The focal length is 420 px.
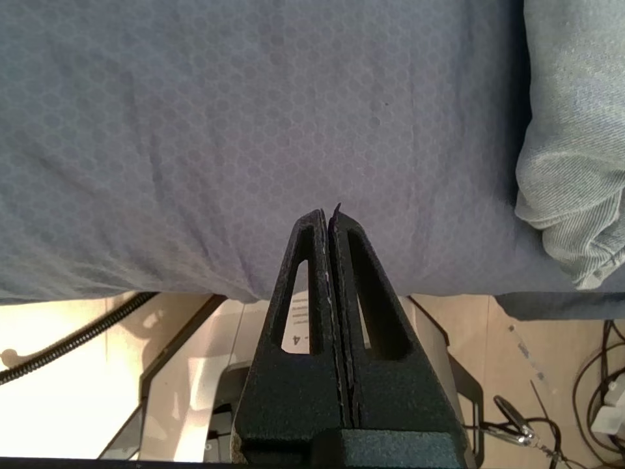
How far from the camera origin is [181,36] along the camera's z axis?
0.194m

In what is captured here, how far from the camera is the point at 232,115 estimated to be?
20.7 cm

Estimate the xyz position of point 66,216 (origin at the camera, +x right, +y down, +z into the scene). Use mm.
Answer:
(-115, -8, 190)

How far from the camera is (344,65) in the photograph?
0.225m

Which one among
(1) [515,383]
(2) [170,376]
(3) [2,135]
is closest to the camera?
(3) [2,135]

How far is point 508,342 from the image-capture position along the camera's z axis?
973 millimetres

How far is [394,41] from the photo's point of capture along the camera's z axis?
23.3 cm

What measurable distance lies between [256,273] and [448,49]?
0.161m

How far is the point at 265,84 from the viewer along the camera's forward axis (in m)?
0.211

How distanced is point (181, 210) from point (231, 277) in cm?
4.6

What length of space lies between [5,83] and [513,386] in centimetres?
109.1

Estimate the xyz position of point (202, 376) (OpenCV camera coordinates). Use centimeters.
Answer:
(-13.9, 17.9, 52.5)

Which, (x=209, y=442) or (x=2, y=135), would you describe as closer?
(x=2, y=135)

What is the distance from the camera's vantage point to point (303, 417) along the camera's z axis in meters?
0.071

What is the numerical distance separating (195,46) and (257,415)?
179mm

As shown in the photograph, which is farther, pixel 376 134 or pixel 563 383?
pixel 563 383

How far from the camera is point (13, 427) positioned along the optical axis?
2.141ft

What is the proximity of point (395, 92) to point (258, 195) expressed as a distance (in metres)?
0.096

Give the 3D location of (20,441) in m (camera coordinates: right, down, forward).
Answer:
(-0.480, 0.340, 0.658)

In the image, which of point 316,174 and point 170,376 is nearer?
point 316,174

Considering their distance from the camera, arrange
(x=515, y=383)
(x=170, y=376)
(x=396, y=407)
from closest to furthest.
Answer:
(x=396, y=407)
(x=170, y=376)
(x=515, y=383)

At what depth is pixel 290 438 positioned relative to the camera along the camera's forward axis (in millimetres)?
67

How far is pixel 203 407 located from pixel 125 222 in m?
0.403
